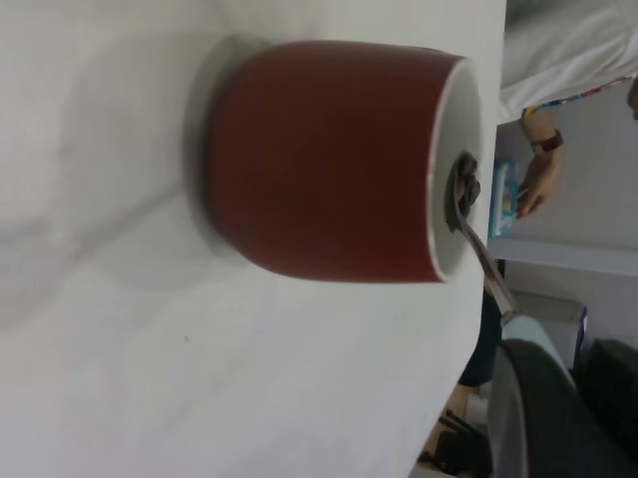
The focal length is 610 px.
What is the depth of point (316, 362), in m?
0.340
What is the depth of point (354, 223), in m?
0.197
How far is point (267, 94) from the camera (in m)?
0.204
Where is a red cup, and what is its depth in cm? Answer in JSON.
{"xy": [340, 136], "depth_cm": 19.1}
